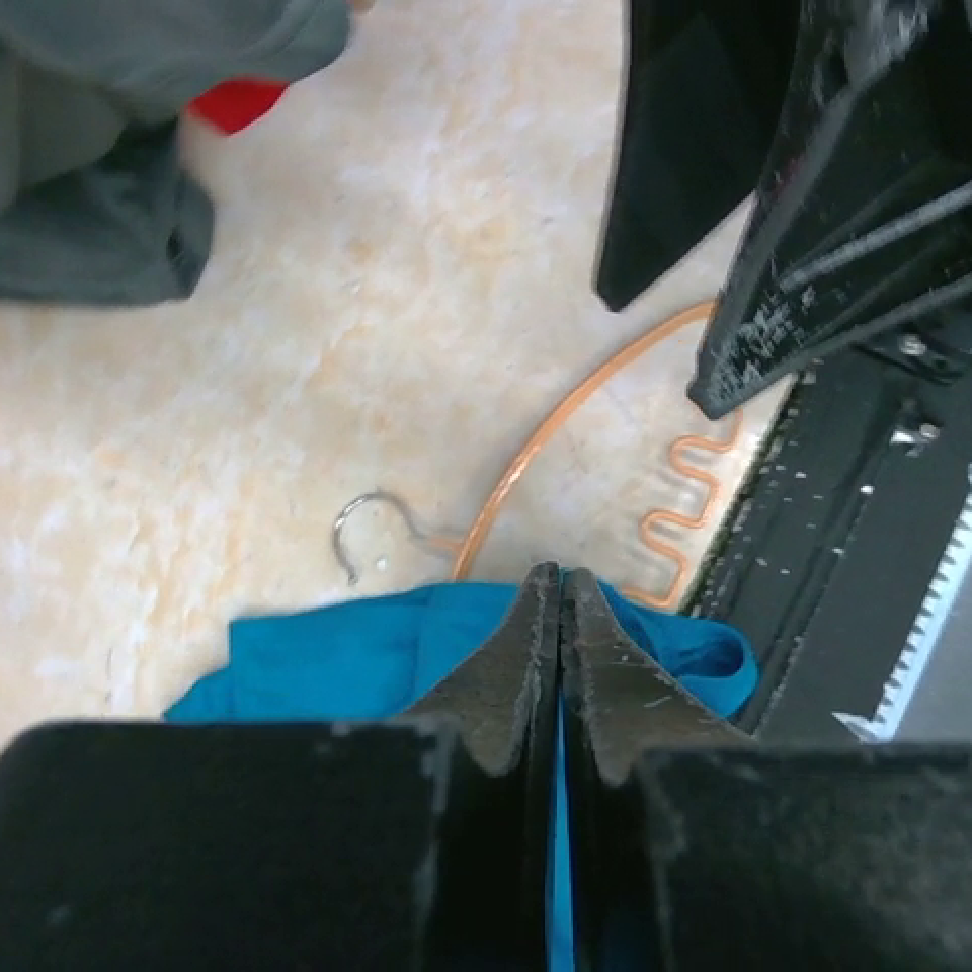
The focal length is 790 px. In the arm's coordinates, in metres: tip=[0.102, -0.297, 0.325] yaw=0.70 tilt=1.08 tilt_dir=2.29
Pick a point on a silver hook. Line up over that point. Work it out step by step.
Silver hook: at (442, 545)
Going straight down, the gripper lands at: (596, 634)
Offset right in the image ≈ -0.089 m
Offset up in the image ≈ 0.051 m
Image right, in the arm's axes = (cos(yaw), sin(yaw)) = (cos(0.70), sin(0.70)) = (0.765, 0.644)
Image up, in the arm's axes = (-sin(yaw), cos(yaw)) = (-0.644, 0.765)
Move = offset right × image right + offset up × image up = -0.089 × (0.765, 0.644) + 0.051 × (-0.644, 0.765) = (-0.101, -0.018) m
Target = tip + move = (0.102, -0.297) + (-0.101, -0.018) = (0.001, -0.315) m
Distance to move = √((-0.101)² + (-0.018)²) = 0.103 m
Lined up already (within 0.02 m)? 0.103 ≥ 0.02, so no
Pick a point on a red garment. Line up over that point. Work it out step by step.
Red garment: at (235, 102)
Going straight down, the gripper lands at: (596, 634)
Offset right in the image ≈ -0.145 m
Offset up in the image ≈ 0.213 m
Image right, in the arm's axes = (cos(yaw), sin(yaw)) = (cos(0.70), sin(0.70)) = (0.765, 0.644)
Image up, in the arm's axes = (-sin(yaw), cos(yaw)) = (-0.644, 0.765)
Move = offset right × image right + offset up × image up = -0.145 × (0.765, 0.644) + 0.213 × (-0.644, 0.765) = (-0.248, 0.070) m
Target = tip + move = (0.102, -0.297) + (-0.248, 0.070) = (-0.146, -0.227) m
Distance to move = √((-0.248)² + 0.070²) = 0.258 m
Lined up already (within 0.02 m)? 0.258 ≥ 0.02, so no
